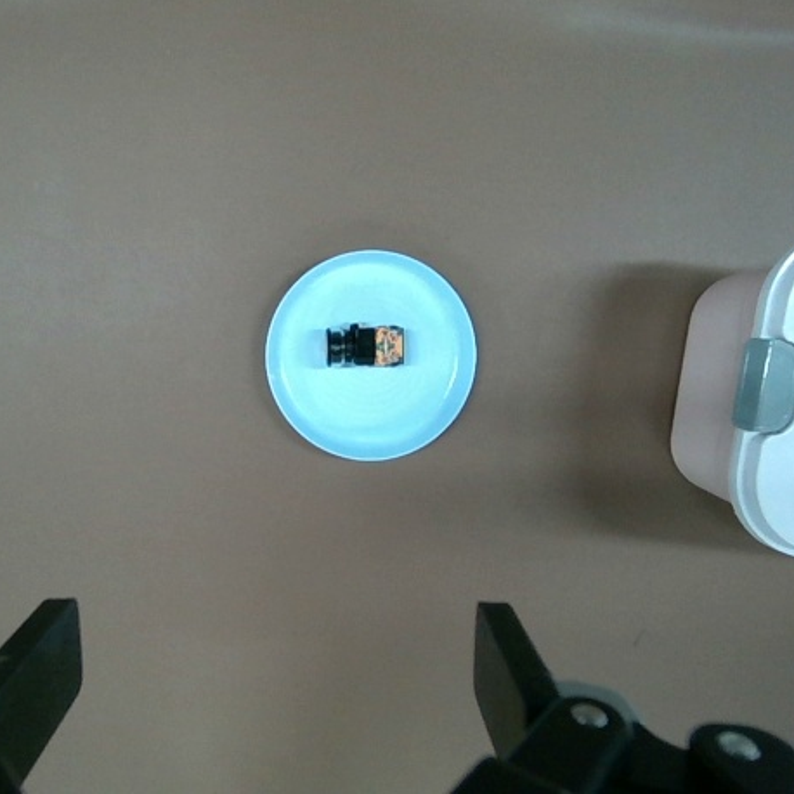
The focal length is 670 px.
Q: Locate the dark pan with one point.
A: I'd need a view that shows the dark pan, and this one doesn't.
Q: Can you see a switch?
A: yep
